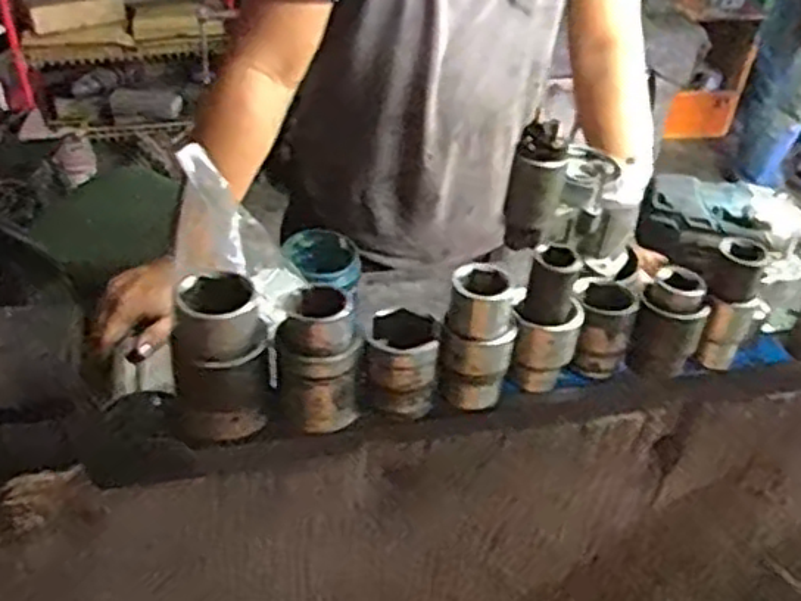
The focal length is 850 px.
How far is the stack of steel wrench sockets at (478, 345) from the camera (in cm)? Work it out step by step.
Edges: (491, 263), (464, 411)
Actual size: about 6.3 cm
Apparent size = sqrt((491 - 464)^2 + (411 - 263)^2) = 150 px
Distance = focal length * actual size / apparent size = 850 * 6.3 / 150 = 35.7 cm
